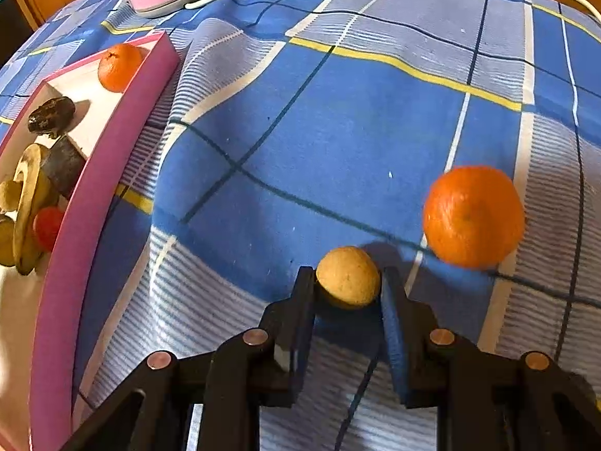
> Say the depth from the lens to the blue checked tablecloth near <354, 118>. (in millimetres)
Looks like 171 millimetres.
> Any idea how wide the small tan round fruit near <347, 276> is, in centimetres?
It measures about 2.1 centimetres.
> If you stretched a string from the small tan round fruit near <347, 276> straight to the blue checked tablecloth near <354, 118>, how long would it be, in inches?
I'd say 3.7 inches.
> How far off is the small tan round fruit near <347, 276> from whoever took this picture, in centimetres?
That's 10.8 centimetres.
